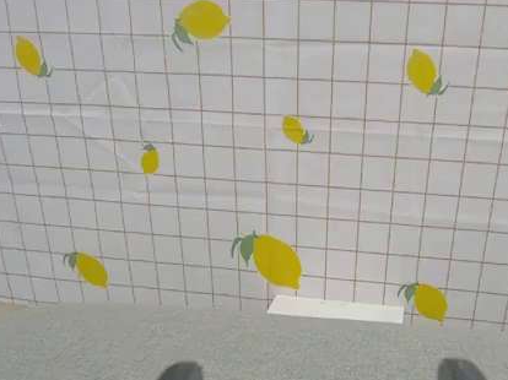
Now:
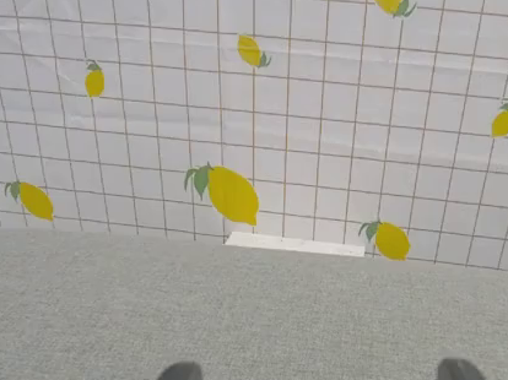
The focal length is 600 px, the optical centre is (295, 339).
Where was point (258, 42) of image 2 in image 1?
[301, 121]
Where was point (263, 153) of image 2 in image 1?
[305, 222]
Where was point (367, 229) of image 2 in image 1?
[406, 291]
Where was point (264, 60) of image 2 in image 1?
[307, 138]
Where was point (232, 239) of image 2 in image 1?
[276, 303]
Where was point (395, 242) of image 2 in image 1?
[433, 302]
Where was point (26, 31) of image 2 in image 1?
[87, 116]
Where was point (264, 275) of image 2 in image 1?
[326, 345]
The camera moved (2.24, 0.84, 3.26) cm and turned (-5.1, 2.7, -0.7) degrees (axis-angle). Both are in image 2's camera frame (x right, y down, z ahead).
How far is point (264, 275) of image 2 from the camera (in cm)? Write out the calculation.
In image 1: (326, 345)
Lens distortion: small
With the camera's turn undone = (326, 345) rotated by (5.1, -2.7, 0.7) degrees = (298, 292)
Shift in x = 298 - 264 = 34 px
Pixels from centre = 298 - 295 = 3 px
Depth = (focal length × move right - pixels from centre × move ahead) / shift = (600 × 2.24 - 3 × 3.26) / 34 = (1344 - 9.78) / 34 = 1334.22 / 34 = 39.2 cm
